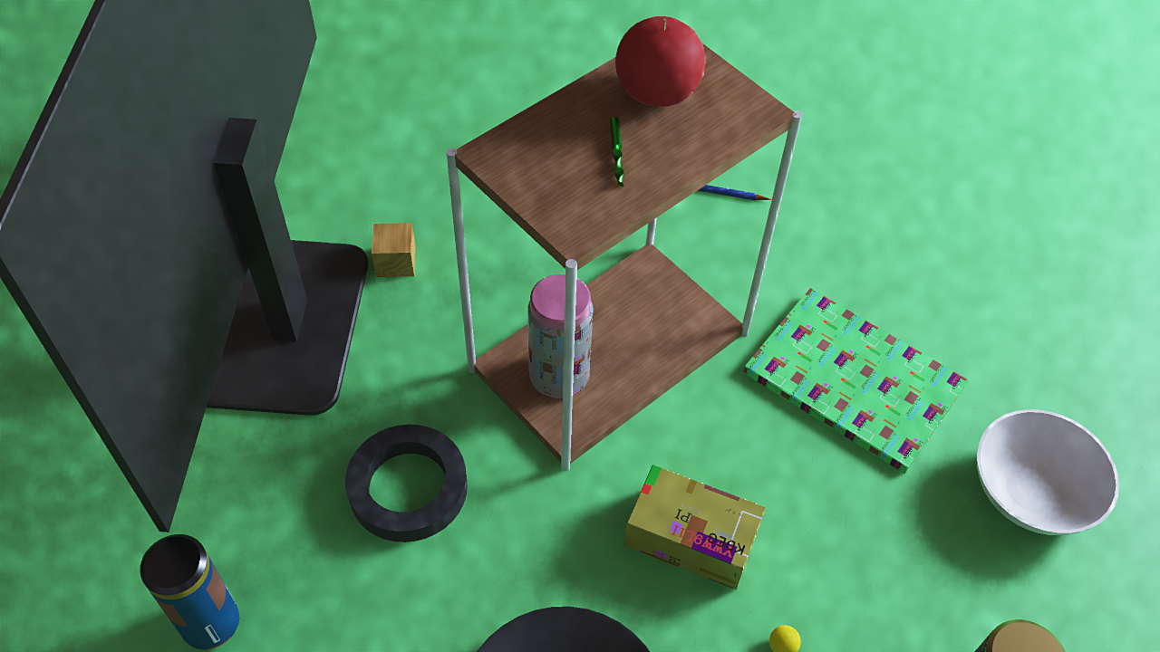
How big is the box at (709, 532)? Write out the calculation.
Physical span ≈ 11.3 cm
Edge pixels: (634, 504), (751, 548)
Span in pixels = √((751 − 634)² + (548 − 504)²) = 125 px
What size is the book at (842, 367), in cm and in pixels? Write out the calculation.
Physical span ≈ 19.1 cm
Edge pixels: (777, 327), (936, 427)
Span in pixels = √((936 − 777)² + (427 − 327)²) = 188 px
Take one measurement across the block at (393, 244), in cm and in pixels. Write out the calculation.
Physical span ≈ 5.8 cm
Edge pixels: (393, 223), (393, 276)
Span in pixels = 276 − 223 = 53 px
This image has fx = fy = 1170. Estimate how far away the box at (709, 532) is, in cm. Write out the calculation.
Depth = focal length × physical span ÷ span in pixels = 1170 × 11.3 ÷ 125 = 105.8 cm
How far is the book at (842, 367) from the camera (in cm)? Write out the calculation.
Depth = focal length × physical span ÷ span in pixels = 1170 × 19.1 ÷ 188 = 118.9 cm
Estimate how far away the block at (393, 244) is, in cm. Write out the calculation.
Depth = focal length × physical span ÷ span in pixels = 1170 × 5.8 ÷ 53 = 128.0 cm
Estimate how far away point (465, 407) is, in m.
1.195
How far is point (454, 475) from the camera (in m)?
1.123
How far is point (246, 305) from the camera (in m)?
1.250
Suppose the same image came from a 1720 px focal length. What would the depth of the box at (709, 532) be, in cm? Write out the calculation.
Depth = focal length × physical span ÷ span in pixels = 1720 × 11.3 ÷ 125 = 155.5 cm
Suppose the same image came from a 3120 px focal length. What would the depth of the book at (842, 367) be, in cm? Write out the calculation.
Depth = focal length × physical span ÷ span in pixels = 3120 × 19.1 ÷ 188 = 317.0 cm
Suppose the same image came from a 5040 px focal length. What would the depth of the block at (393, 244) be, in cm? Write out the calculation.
Depth = focal length × physical span ÷ span in pixels = 5040 × 5.8 ÷ 53 = 551.5 cm
